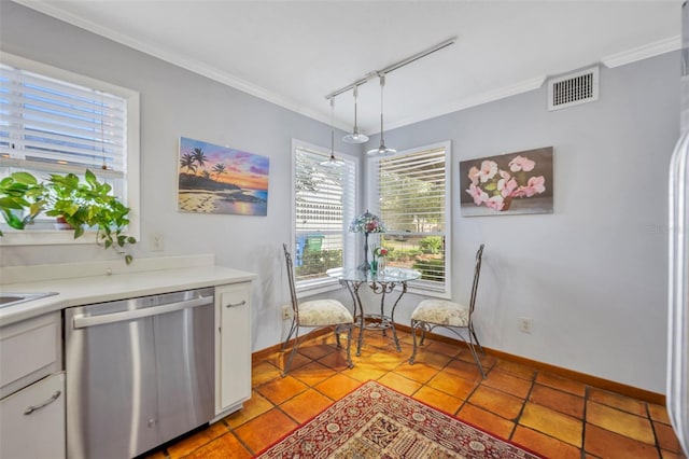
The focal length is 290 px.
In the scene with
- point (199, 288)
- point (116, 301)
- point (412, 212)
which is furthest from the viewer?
point (412, 212)

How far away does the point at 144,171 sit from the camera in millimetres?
1952

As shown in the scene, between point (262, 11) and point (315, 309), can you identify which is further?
point (315, 309)

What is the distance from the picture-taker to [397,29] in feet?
6.00

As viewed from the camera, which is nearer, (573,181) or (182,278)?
(182,278)

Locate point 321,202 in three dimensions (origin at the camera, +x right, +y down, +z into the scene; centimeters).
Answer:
(-26, -31, 322)

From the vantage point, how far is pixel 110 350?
4.41ft

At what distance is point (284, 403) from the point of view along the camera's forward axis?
196cm

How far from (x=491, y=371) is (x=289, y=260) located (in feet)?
6.36

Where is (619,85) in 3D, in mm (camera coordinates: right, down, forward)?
(2012, -1051, 2098)

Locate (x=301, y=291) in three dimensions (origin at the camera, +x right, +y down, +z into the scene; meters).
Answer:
(-0.44, 0.64, 2.95)

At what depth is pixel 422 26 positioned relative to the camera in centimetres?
180

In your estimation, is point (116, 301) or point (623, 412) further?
point (623, 412)

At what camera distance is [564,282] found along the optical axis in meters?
2.31

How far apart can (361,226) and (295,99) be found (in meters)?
1.39

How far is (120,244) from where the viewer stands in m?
1.79

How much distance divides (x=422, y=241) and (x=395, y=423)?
1867 mm

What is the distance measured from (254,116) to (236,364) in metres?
2.01

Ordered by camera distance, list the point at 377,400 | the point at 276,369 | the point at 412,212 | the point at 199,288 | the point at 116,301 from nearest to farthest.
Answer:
the point at 116,301
the point at 199,288
the point at 377,400
the point at 276,369
the point at 412,212

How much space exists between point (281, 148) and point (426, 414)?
2460 millimetres

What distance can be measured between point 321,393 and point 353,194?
2264 millimetres

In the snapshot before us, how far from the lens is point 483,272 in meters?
2.71

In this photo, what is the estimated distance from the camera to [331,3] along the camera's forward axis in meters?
1.62
